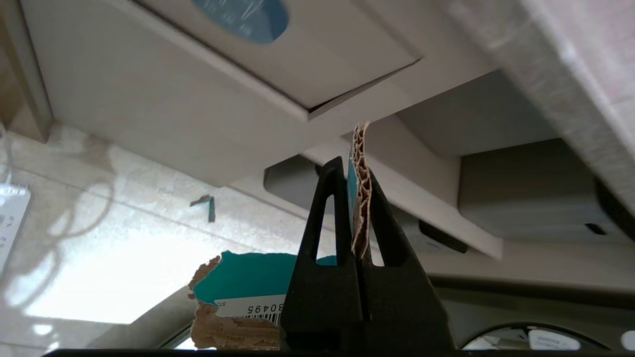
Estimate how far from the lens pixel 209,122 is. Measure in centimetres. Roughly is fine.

I'd say 54 cm.

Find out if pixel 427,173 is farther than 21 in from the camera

yep

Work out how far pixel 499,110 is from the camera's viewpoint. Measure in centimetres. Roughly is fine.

The depth is 63 cm.

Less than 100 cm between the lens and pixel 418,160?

yep

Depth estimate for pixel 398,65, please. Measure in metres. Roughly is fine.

0.32 m.

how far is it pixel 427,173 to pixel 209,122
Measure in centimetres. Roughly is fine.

Close to 51 cm.

